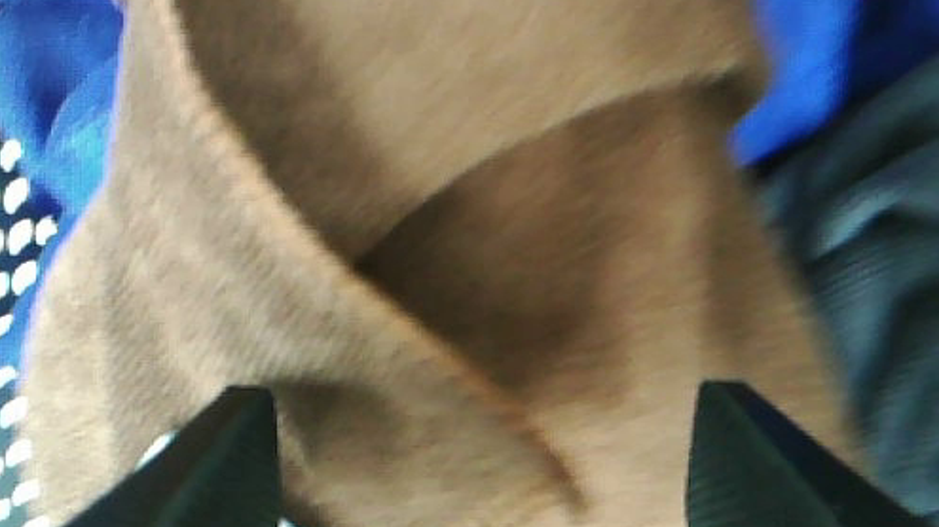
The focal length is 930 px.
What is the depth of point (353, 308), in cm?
10.5
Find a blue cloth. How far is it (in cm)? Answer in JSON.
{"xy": [35, 10], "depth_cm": 19.8}
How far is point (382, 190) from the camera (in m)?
0.128
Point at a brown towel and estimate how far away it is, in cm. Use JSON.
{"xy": [422, 192], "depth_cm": 12.7}
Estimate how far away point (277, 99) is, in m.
0.131
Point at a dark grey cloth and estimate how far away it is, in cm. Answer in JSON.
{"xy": [932, 218], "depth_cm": 17.5}
